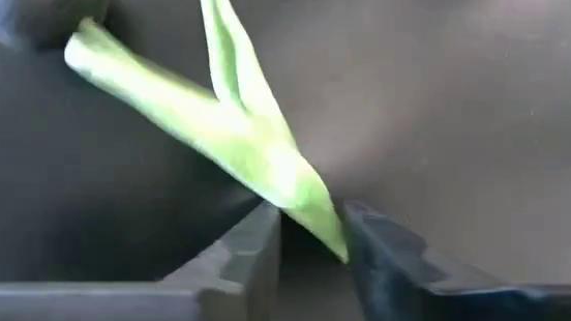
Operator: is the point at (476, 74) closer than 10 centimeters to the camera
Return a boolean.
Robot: False
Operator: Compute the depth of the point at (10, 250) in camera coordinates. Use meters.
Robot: About 0.096 meters.
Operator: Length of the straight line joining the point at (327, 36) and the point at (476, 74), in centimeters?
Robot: About 6.5 centimeters.
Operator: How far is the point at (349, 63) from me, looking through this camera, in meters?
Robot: About 0.122 meters.
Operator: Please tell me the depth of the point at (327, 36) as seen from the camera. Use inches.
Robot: About 4.7 inches.
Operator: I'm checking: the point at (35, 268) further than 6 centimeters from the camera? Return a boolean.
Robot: True
